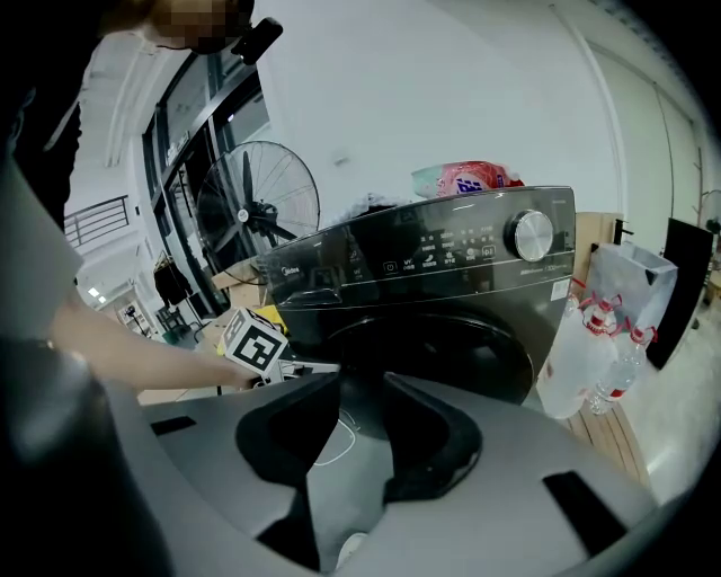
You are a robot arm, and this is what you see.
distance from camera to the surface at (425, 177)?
approximately 35 cm
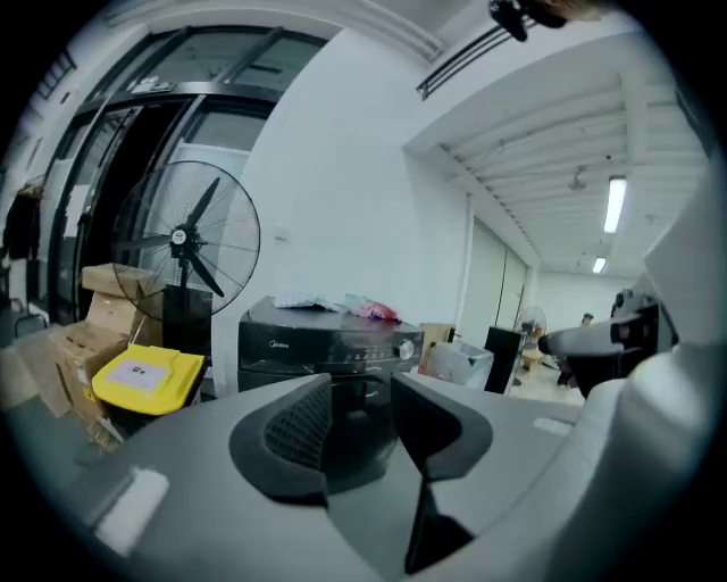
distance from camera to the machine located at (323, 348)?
approximately 42 cm
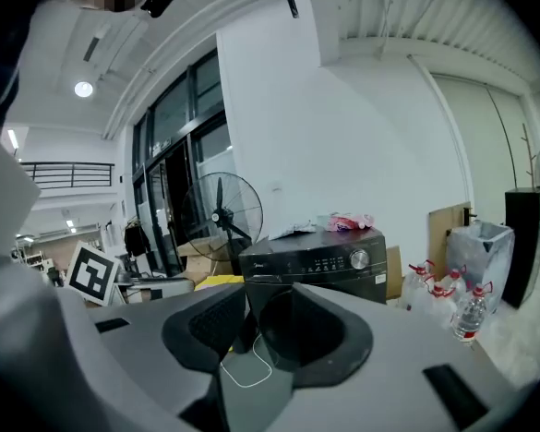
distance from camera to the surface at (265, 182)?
approximately 128 cm
